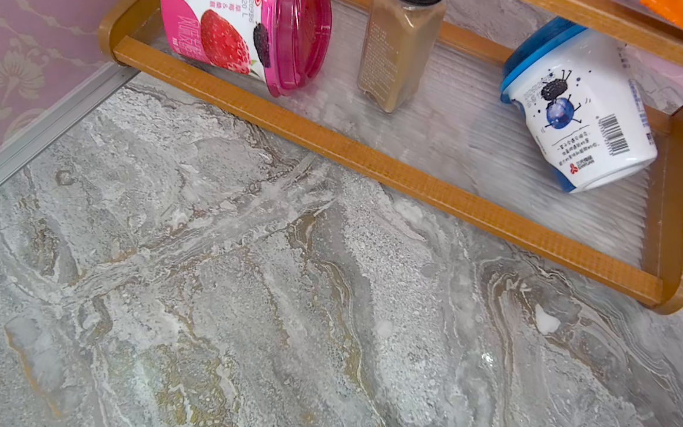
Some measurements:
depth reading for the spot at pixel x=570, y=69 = 0.295 m
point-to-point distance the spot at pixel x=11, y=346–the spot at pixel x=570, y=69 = 0.413 m
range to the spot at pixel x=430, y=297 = 0.291 m
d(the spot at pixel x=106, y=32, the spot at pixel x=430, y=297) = 0.321 m
